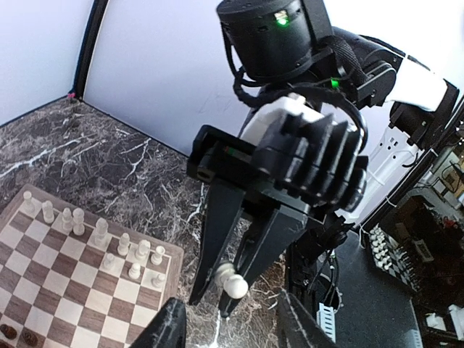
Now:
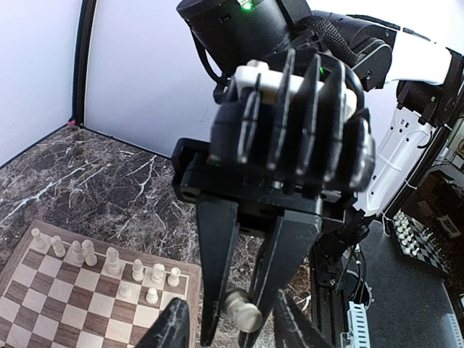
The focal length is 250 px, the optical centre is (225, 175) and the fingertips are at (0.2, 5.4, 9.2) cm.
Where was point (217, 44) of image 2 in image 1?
[248, 49]
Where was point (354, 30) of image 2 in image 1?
[366, 52]
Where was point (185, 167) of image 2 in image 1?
[205, 152]
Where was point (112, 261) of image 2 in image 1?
[100, 232]
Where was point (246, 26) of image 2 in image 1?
[278, 39]
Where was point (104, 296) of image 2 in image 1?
[87, 266]
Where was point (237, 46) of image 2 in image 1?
[266, 54]
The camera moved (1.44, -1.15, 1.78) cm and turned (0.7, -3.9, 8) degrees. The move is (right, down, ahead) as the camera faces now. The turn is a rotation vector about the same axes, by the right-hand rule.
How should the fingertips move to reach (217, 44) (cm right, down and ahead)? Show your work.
In image 1: (248, 49)
Lens distortion: too large to triangulate
Estimated depth ~ 13.3 cm
Right of the camera ~ -0.5 cm
Down from the camera ~ -7.7 cm
From the fingertips = (right, down, depth) - fingertips = (-0.5, -7.7, 13.3) - (0.2, 5.4, 9.2) = (-0.7, -13.1, 4.1) cm
Between the fingers? no
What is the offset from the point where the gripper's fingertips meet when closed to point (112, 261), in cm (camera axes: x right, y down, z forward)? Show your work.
In image 1: (100, 232)
Lens distortion: too large to triangulate
Estimated depth ~ 28.7 cm
Right of the camera ~ -14.7 cm
Down from the camera ~ 11.2 cm
From the fingertips = (right, down, depth) - fingertips = (-14.7, 11.2, 28.7) - (0.2, 5.4, 9.2) = (-14.9, 5.8, 19.5) cm
Between the fingers? no
